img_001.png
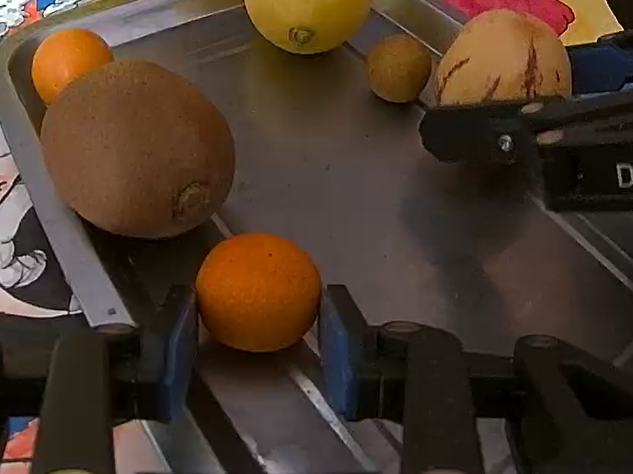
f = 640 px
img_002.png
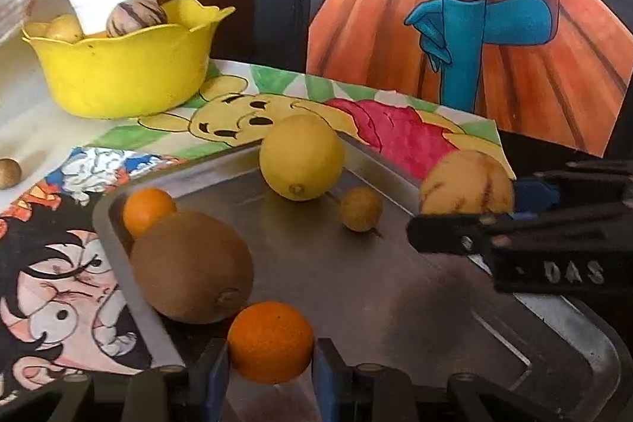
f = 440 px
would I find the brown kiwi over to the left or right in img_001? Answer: left
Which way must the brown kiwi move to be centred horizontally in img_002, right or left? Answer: right
